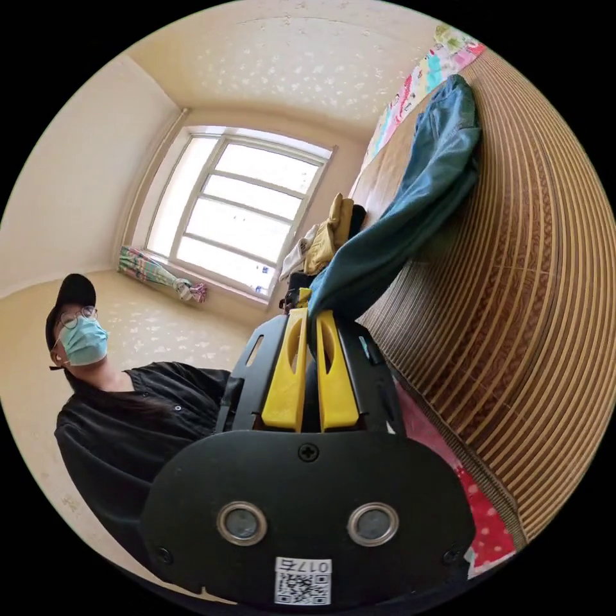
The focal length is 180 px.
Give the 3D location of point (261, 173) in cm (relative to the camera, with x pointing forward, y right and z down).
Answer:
(156.7, -52.1, -155.8)

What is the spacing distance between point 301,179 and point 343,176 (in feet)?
1.478

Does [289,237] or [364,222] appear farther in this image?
[289,237]

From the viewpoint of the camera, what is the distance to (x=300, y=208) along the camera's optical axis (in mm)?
1593

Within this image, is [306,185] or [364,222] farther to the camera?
[306,185]

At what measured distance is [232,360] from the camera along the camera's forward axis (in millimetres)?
1202

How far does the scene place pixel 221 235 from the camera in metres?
1.738

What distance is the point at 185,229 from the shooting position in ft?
5.664

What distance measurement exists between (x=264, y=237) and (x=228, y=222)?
477 mm

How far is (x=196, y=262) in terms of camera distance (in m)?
1.798

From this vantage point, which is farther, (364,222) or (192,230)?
(192,230)

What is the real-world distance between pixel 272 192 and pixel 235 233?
59.0 cm

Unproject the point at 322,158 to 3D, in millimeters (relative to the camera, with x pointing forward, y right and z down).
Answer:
(1441, 142, -1627)

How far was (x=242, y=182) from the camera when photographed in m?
1.588

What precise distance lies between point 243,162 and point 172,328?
1920 millimetres

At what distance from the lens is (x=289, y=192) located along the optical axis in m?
1.596

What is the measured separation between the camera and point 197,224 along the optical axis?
170.8cm

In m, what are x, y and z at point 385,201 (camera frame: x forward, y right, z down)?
(0.415, 0.216, -0.319)

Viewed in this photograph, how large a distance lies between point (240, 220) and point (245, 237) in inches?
7.89

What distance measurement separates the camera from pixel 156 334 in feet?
3.521

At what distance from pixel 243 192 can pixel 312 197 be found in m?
0.783
